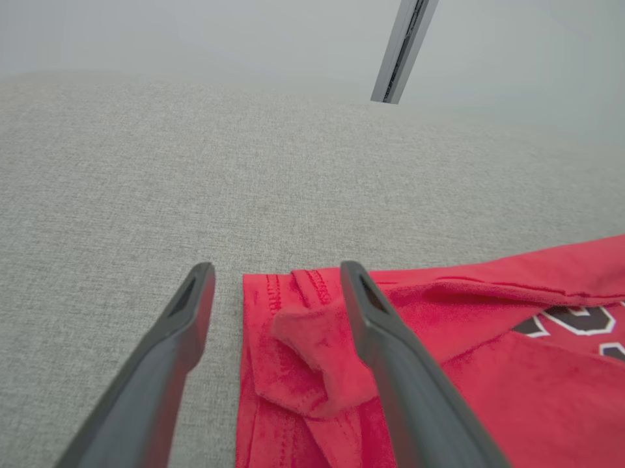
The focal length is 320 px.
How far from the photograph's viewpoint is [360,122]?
34.6 centimetres

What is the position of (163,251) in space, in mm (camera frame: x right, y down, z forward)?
(-86, 10, 176)

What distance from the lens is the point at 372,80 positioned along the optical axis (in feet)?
2.441

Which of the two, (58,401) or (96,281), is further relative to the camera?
(96,281)

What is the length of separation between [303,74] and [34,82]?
1.726ft

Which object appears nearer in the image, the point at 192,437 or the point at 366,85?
the point at 192,437

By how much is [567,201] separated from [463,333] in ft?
0.695

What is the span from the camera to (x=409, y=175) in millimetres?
276

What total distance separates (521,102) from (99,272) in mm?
929

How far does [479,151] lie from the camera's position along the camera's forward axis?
338 millimetres

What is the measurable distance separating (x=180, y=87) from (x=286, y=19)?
0.413 metres

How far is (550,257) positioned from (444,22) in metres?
0.652

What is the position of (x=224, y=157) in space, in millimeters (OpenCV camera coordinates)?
(-70, -61, 252)

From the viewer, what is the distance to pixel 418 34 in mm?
682

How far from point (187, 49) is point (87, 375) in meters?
0.744

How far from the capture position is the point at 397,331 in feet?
0.253

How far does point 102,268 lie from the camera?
0.161 m

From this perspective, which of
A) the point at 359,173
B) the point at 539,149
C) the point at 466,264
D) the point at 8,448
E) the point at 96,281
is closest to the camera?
the point at 8,448

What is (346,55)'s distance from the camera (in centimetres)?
70.4

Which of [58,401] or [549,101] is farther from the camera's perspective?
[549,101]

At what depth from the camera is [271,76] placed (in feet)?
2.373

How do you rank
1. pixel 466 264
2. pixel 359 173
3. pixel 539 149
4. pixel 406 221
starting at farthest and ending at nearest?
pixel 539 149
pixel 359 173
pixel 406 221
pixel 466 264

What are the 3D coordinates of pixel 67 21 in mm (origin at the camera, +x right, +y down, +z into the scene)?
(-520, -457, 630)
